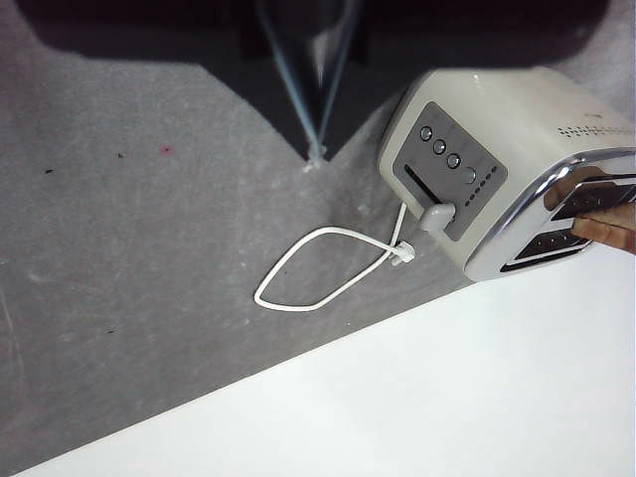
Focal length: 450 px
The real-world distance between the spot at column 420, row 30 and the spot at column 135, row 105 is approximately 32.6 cm.
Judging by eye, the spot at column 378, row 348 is 85.8 cm from the camera.
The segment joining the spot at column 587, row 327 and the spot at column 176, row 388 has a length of 81.5 cm.
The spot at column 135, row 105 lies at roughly 33.6 cm from the camera.
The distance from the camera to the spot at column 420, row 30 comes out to 5.3 cm.
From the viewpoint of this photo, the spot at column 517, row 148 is 35.4 cm away.
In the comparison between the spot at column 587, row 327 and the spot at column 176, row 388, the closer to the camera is the spot at column 176, row 388.
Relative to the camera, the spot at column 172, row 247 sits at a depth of 46.4 cm.
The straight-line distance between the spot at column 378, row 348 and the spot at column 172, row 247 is 51.9 cm.
